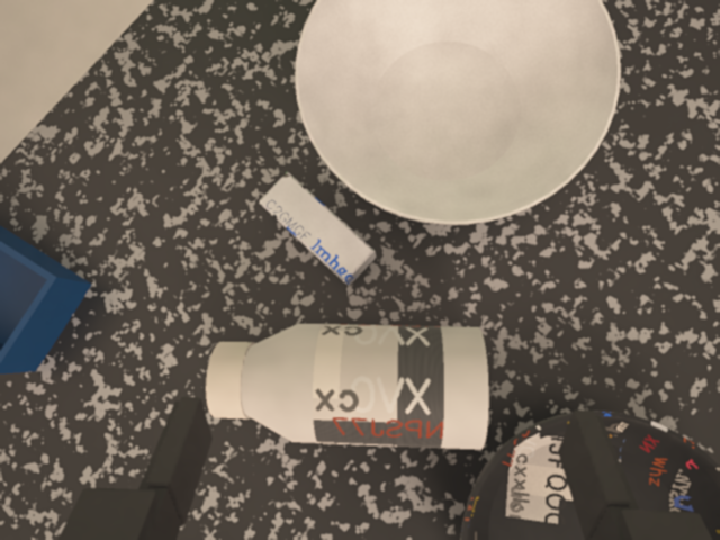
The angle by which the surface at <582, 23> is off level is 64°.
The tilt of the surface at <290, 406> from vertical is 72°.
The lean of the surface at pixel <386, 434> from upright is 43°.
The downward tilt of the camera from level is 81°.
